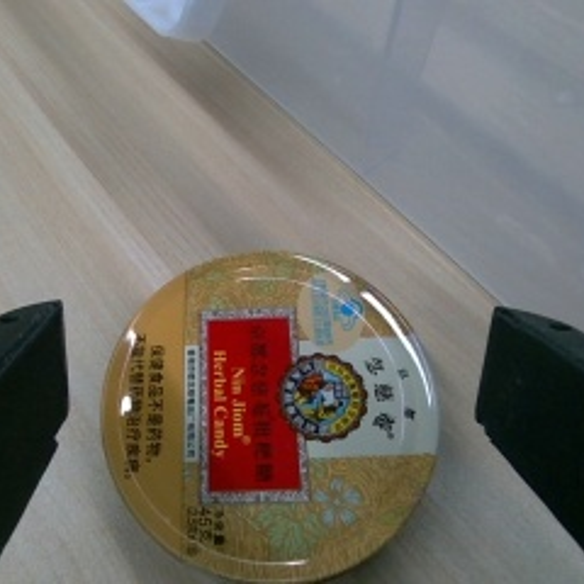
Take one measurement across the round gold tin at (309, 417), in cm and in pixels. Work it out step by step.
Real span ≈ 6.8 cm
Opposite edges: (103, 417), (434, 417)
Span in pixels = 434 − 103 = 331 px
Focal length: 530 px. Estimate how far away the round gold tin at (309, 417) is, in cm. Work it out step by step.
Distance from the camera = focal length × real span ÷ span in pixels = 530 × 6.8 ÷ 331 = 10.9 cm
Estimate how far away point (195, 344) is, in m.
0.12
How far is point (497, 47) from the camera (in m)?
0.18
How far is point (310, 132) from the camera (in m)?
0.17
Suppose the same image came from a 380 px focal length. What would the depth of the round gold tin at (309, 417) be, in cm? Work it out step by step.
Distance from the camera = focal length × real span ÷ span in pixels = 380 × 6.8 ÷ 331 = 7.8 cm
